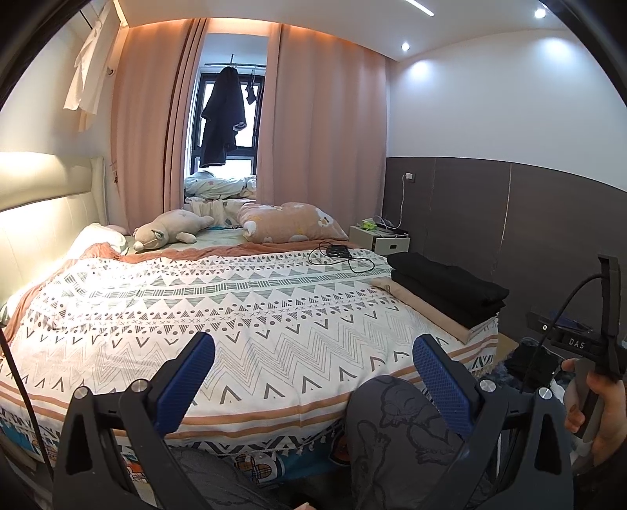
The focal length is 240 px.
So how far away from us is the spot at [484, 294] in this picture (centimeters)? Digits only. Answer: 49.3
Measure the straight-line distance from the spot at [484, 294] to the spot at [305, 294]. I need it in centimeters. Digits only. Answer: 55.5
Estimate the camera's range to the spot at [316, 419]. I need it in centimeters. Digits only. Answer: 37.1
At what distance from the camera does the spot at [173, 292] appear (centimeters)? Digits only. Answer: 75.2
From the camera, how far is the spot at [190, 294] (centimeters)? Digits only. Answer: 76.0
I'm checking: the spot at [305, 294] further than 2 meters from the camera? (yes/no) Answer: no
